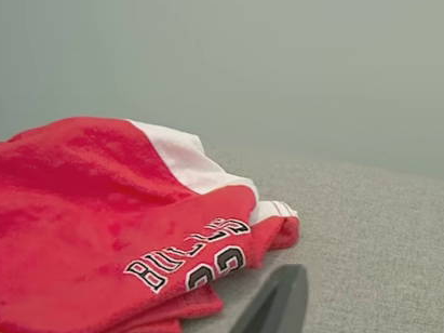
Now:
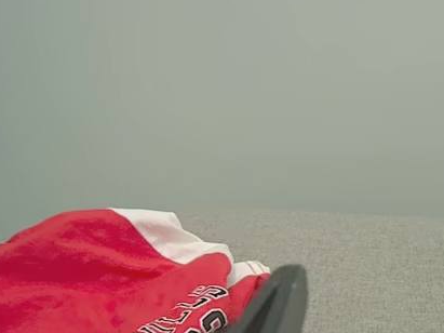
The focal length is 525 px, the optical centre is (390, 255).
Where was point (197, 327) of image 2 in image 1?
[210, 263]
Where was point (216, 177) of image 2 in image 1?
[244, 117]
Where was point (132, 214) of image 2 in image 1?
[151, 130]
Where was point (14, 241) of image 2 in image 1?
[16, 140]
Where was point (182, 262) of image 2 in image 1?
[200, 191]
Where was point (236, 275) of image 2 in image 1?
[260, 213]
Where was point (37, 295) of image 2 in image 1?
[33, 204]
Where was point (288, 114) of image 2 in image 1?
[330, 58]
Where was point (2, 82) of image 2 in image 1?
out of view
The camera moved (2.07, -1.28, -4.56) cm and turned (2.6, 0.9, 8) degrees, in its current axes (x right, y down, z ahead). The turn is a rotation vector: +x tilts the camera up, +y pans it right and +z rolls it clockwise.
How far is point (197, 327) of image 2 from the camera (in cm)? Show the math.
In image 1: (210, 263)
Lens distortion: small
Without the rotation = (210, 263) rotated by (-2.6, -0.9, -8) degrees = (205, 313)
Parallax in y = 313 − 327 = -14 px
Pixels from centre = 313 − 255 = 58 px
Depth = (focal length × move down − pixels from centre × move ahead) ÷ parallax = (525 × (-1.28) − 58 × (-4.56)) ÷ (-14) = (-672 − (-264.48)) ÷ (-14) = -407.52 ÷ (-14) = 29.1 cm
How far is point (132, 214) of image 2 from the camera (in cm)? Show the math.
In image 1: (151, 130)
Lens distortion: small
Without the rotation = (151, 130) rotated by (-2.6, -0.9, -8) degrees = (130, 189)
Parallax in y = 189 − 214 = -25 px
Pixels from centre = 189 − 255 = -66 px
Depth = (focal length × move down − pixels from centre × move ahead) ÷ parallax = (525 × (-1.28) − (-66) × (-4.56)) ÷ (-25) = (-672 − 300.96) ÷ (-25) = -972.96 ÷ (-25) = 38.9 cm
